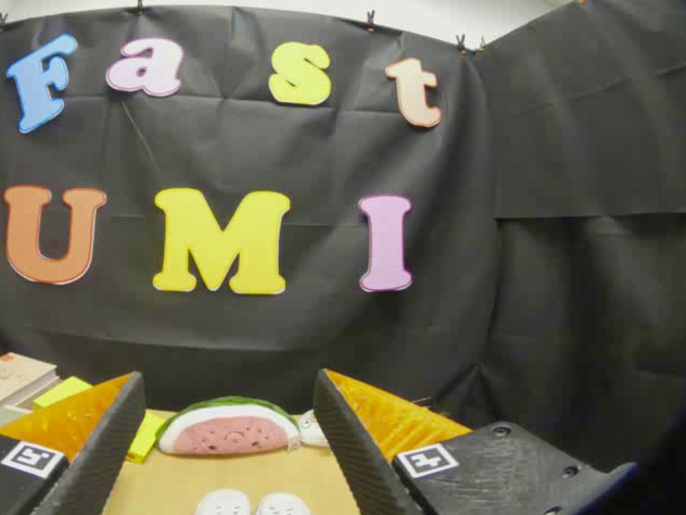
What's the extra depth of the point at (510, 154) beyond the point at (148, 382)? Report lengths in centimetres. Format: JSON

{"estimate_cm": 16.1}

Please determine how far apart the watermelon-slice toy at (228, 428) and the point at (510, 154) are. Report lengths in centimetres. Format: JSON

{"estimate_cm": 110.3}

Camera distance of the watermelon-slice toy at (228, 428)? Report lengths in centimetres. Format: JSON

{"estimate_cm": 58.5}

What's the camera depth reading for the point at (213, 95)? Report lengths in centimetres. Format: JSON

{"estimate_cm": 78.4}

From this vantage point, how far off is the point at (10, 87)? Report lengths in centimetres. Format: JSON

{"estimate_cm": 54.6}

